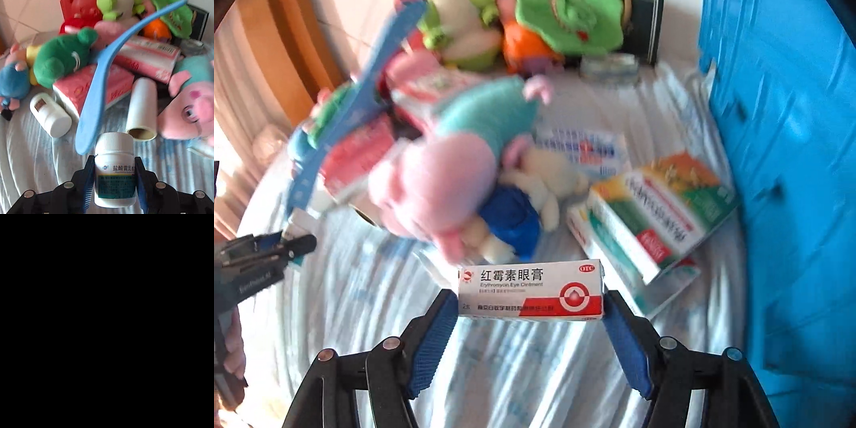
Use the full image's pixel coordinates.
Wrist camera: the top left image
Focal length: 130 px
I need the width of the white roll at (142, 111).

Approximately 4.4 cm

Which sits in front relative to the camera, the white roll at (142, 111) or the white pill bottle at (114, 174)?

The white pill bottle

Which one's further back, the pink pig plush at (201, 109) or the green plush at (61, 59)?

The green plush

